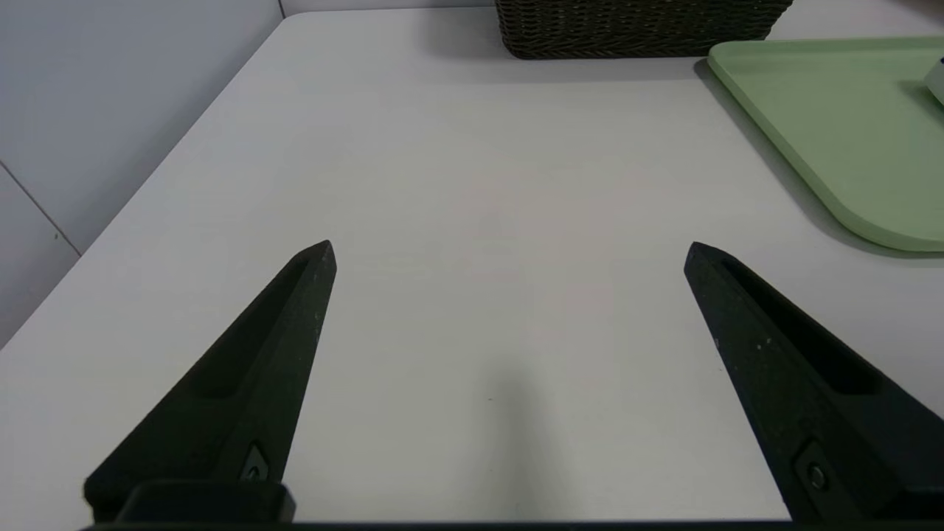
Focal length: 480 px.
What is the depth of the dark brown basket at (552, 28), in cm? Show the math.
Actual size ≈ 23.6 cm
Edge pixels: (501, 29), (769, 29)
Size in pixels = 769 - 501 = 268 px
Depth = focal length · actual size / size in pixels = 480 · 23.6 / 268 = 42.3 cm
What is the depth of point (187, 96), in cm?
39.3
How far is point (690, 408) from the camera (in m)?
0.188
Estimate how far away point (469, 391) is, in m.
0.196
